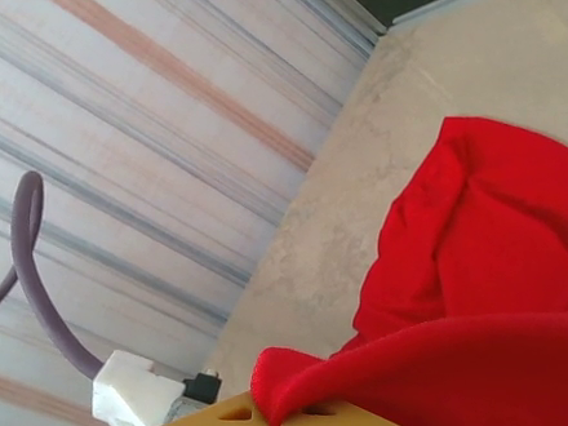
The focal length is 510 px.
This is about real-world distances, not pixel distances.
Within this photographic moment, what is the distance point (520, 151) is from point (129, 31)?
1.843ft

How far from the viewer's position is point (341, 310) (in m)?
0.552

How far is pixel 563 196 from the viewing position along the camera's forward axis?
37.7 cm

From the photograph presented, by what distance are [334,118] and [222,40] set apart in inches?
9.11

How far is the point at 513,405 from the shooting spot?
0.325 ft

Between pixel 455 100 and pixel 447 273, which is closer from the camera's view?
pixel 447 273

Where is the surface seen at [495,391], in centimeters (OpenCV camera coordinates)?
(4.0, 3.4, 9.7)

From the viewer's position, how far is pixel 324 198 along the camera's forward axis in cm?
71.3

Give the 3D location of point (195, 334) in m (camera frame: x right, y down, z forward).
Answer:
(-0.143, 0.197, 0.815)

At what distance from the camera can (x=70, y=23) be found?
705 mm

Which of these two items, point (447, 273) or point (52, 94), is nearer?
point (447, 273)

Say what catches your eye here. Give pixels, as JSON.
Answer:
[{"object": "shirt", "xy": [511, 307]}]

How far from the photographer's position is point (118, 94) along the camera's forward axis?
739 mm

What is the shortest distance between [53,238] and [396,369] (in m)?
0.721

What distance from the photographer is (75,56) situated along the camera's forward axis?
2.334ft

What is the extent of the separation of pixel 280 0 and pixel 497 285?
0.624 metres

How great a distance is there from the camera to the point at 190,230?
80.0 cm

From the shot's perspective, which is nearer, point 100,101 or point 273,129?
point 100,101
